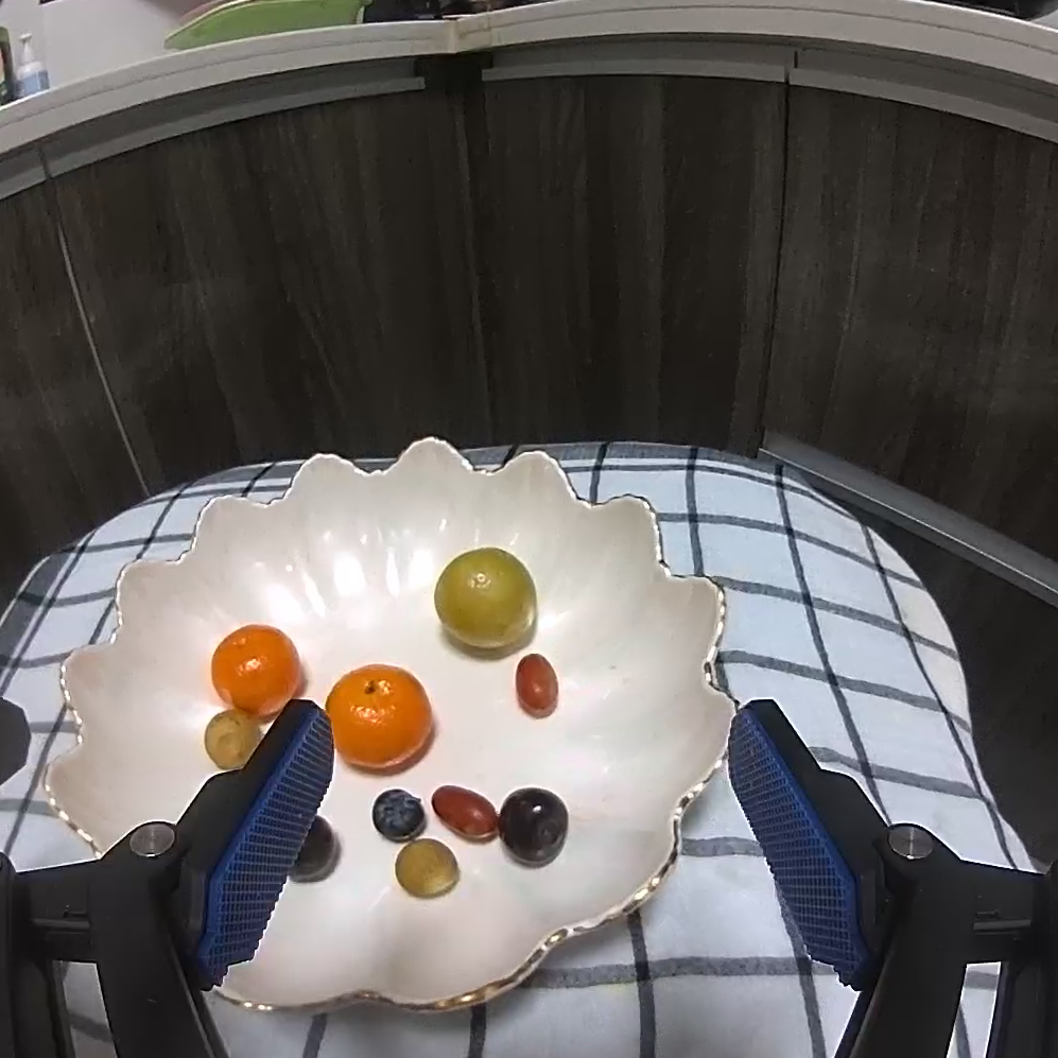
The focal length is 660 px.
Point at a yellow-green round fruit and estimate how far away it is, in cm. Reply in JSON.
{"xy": [482, 599], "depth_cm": 29.6}
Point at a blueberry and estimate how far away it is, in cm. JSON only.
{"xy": [400, 818], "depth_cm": 23.6}
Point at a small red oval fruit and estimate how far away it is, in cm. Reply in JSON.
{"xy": [458, 809], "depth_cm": 23.6}
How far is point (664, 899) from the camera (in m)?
0.219
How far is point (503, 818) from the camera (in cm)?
23.0
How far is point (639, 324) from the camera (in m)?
0.614
